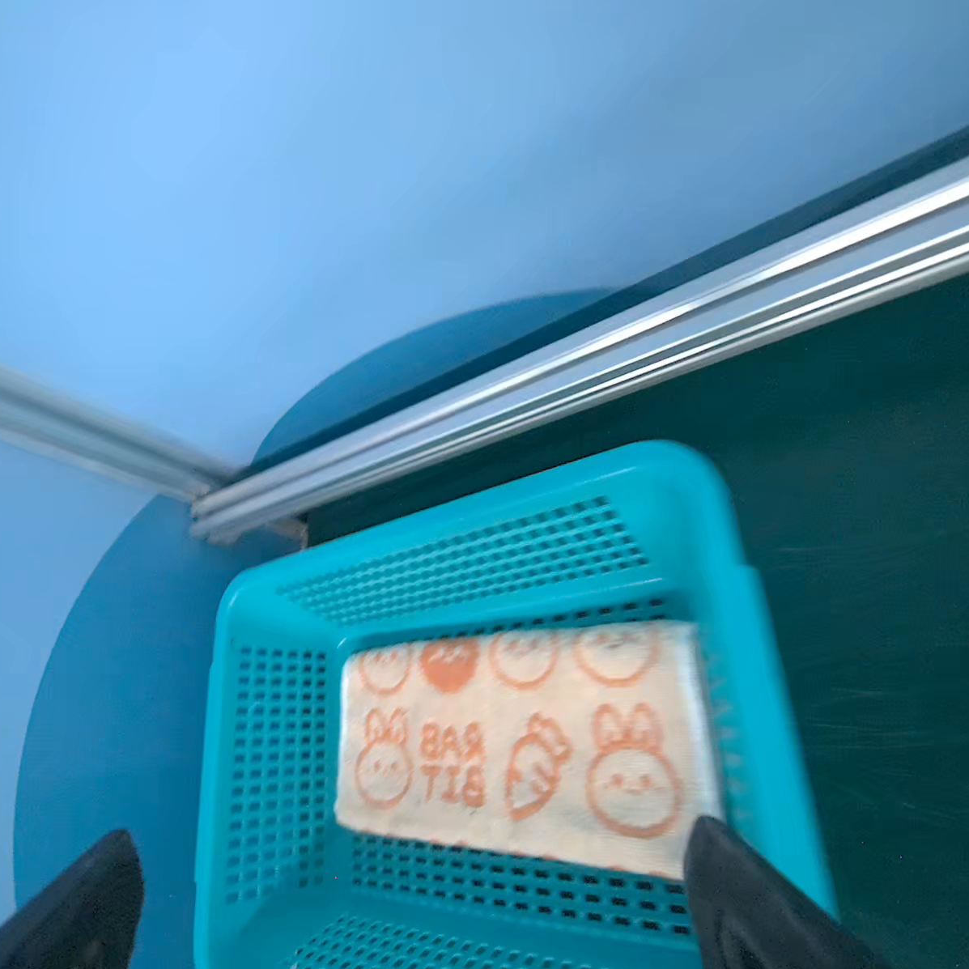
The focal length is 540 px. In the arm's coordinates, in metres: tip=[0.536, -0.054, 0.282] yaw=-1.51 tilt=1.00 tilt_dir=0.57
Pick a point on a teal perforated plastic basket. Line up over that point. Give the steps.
Teal perforated plastic basket: pixel (279, 758)
Where the gripper would land: (693, 752)
Error right in the picture ≈ -0.286 m
Error up in the picture ≈ -0.009 m
Picture right, in the arm's axes = (cos(yaw), sin(yaw)) = (cos(-1.51), sin(-1.51)) = (0.061, -0.998)
Picture up, in the arm's axes = (-sin(yaw), cos(yaw)) = (0.998, 0.061)
Move = error right × picture right + error up × picture up = -0.286 × (0.061, -0.998) + (-0.009) × (0.998, 0.061) = (-0.026, 0.285) m
Target = tip + move = (0.536, -0.054) + (-0.026, 0.285) = (0.510, 0.231) m
Length of the move = √((-0.026)² + 0.285²) = 0.286 m
Lined up already (within 0.02 m)? 0.286 ≥ 0.02, so no
